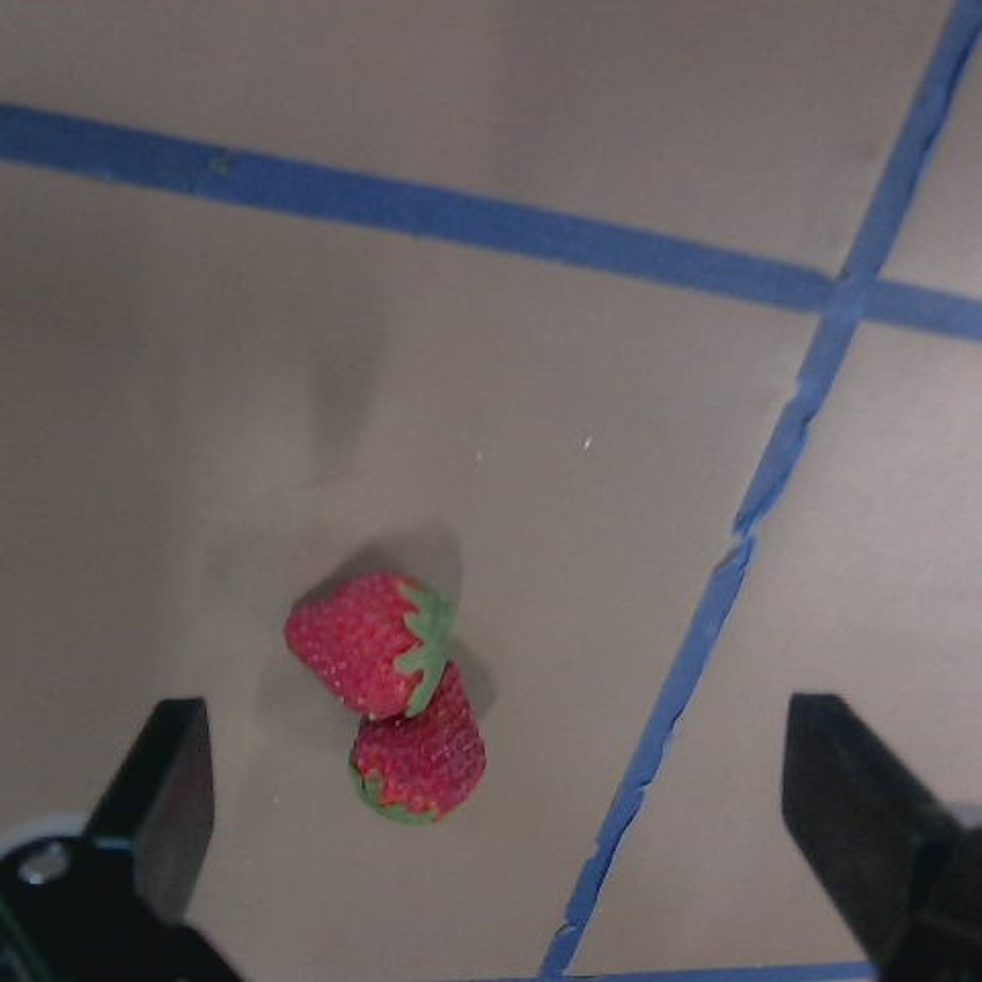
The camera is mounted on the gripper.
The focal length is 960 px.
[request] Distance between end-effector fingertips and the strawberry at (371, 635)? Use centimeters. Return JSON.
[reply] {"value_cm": 4.7}
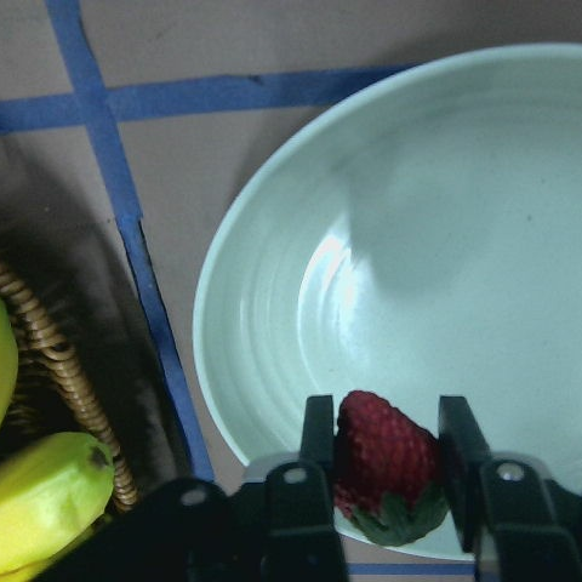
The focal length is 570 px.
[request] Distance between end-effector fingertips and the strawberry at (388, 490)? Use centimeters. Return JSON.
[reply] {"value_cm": 2.5}
